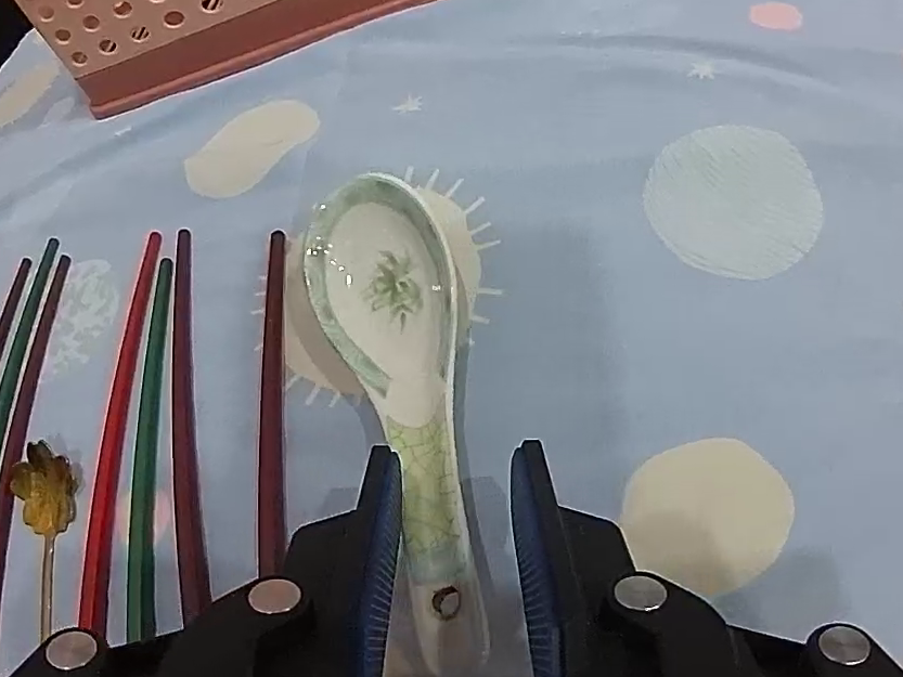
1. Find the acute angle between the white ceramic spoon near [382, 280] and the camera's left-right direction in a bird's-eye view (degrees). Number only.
72
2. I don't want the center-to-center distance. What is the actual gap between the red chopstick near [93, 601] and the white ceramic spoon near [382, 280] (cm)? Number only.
6.5
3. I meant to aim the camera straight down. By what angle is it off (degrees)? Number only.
33
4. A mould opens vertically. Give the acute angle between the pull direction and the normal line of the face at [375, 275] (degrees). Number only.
11
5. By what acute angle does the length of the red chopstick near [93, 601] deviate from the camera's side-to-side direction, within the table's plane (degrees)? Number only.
87
